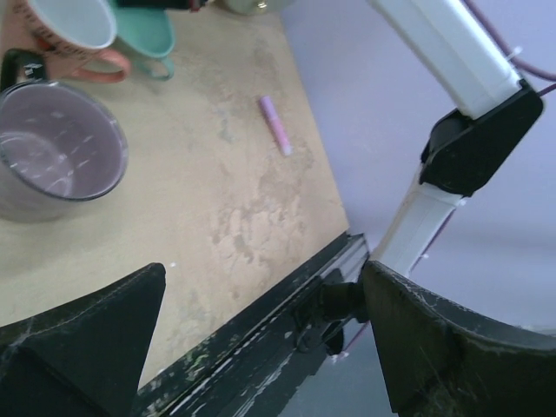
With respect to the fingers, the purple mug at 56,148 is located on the left.
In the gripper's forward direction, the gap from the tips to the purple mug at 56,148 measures 7 inches.
